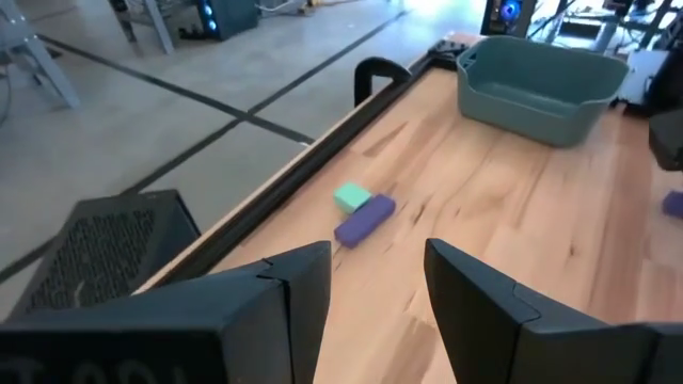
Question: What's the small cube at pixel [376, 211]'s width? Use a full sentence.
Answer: The small cube at pixel [376, 211] is roughly 29 millimeters across.

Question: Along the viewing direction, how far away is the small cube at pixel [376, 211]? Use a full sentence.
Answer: Looking through the camera, the small cube at pixel [376, 211] is about 381 millimeters away.

